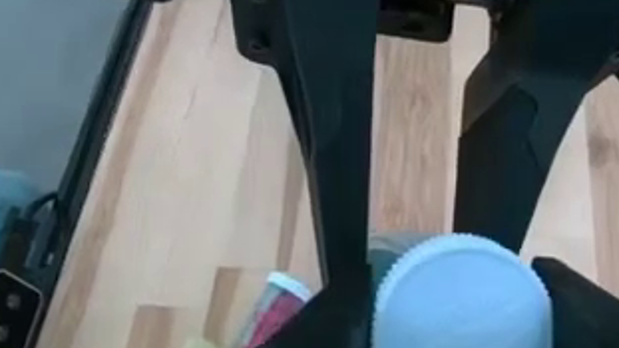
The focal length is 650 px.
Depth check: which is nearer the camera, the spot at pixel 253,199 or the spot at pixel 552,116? the spot at pixel 552,116
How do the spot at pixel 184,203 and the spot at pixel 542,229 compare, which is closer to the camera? the spot at pixel 542,229
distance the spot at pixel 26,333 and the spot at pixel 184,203 approximately 11.4 cm
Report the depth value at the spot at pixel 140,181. approximately 43.7 cm
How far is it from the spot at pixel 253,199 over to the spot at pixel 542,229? approximately 17.8 cm
